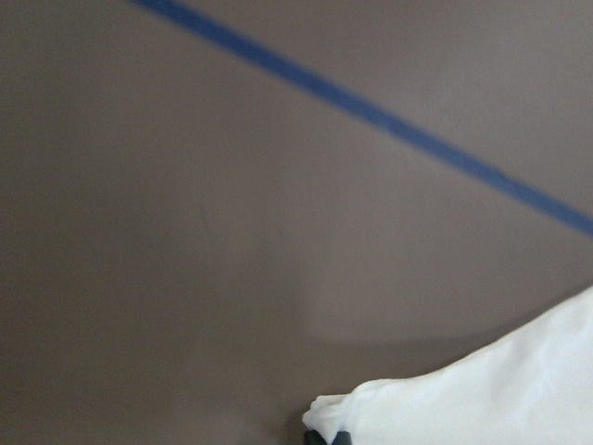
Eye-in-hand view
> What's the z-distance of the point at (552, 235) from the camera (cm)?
About 22.8 cm from the camera.
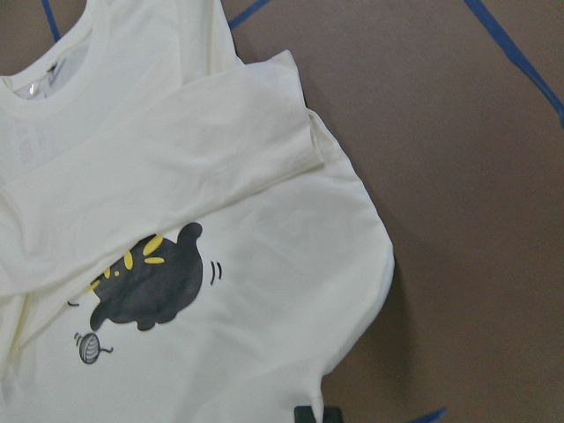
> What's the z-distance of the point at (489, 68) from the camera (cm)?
About 32.3 cm from the camera.
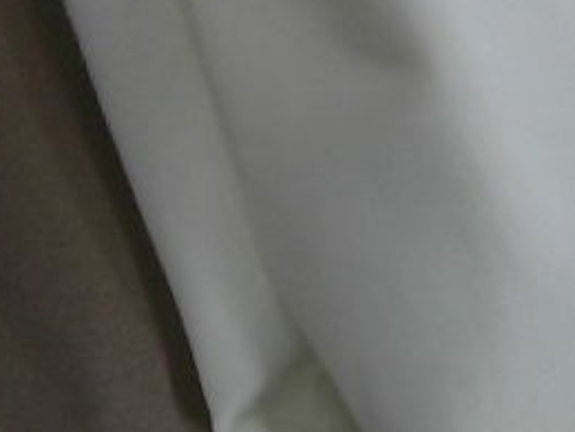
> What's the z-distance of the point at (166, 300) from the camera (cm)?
About 15.1 cm from the camera.
